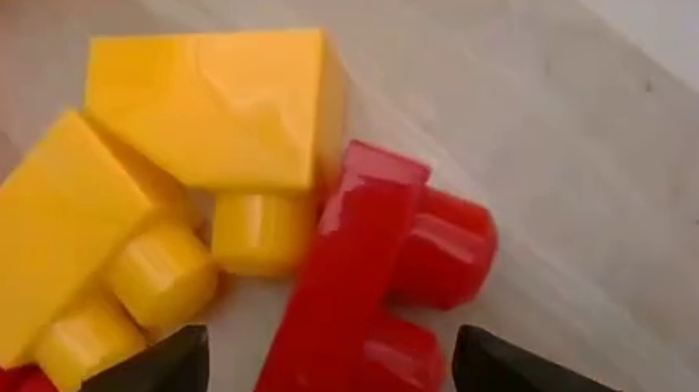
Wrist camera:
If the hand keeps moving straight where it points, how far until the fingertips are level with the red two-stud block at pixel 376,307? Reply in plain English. Projected onto the approach axis, the distance from the fingertips to the red two-stud block at pixel 376,307 comes to 12 millimetres.
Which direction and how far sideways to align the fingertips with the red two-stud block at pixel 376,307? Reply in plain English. Relative to the jaws, the side-to-side position of the red two-stud block at pixel 376,307 is 9 millimetres to the right.
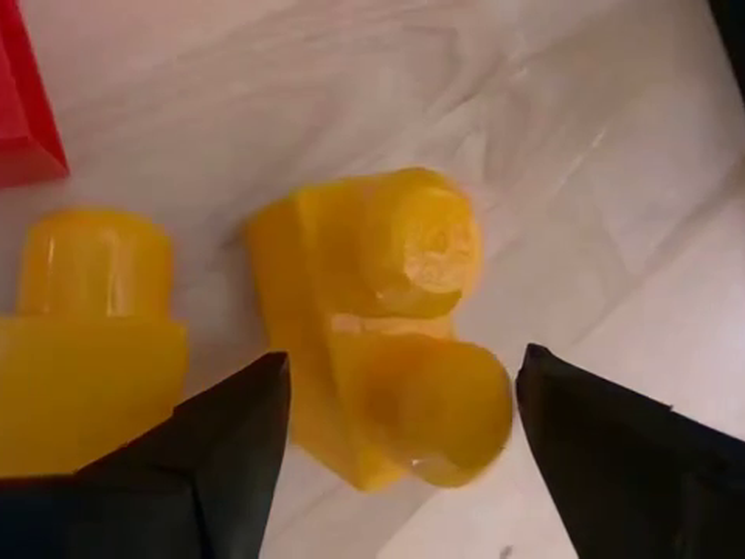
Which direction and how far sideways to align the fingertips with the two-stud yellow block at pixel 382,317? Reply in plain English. Relative to the jaws, the side-to-side position of the two-stud yellow block at pixel 382,317 is 5 millimetres to the left.
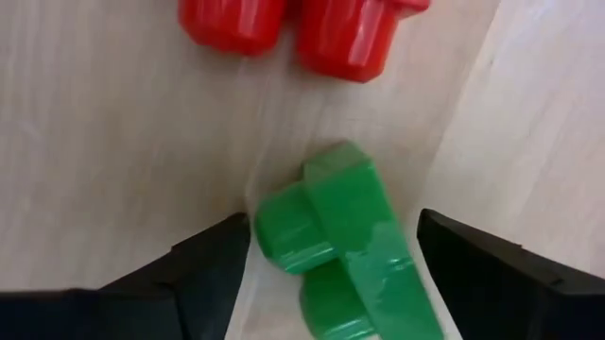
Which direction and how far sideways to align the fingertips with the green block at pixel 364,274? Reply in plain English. Relative to the jaws, the side-to-side position of the green block at pixel 364,274 is 6 millimetres to the right.
